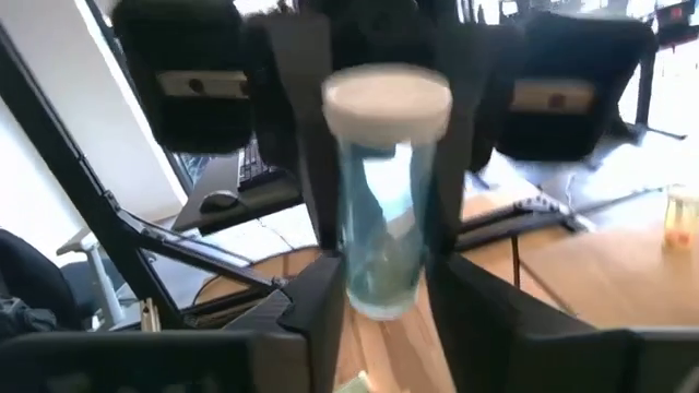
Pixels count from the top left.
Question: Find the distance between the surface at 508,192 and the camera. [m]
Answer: Around 0.786 meters

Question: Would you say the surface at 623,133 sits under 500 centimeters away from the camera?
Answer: Yes

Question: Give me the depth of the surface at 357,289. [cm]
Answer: Around 10.2 centimeters

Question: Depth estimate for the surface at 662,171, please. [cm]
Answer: Around 200.4 centimeters

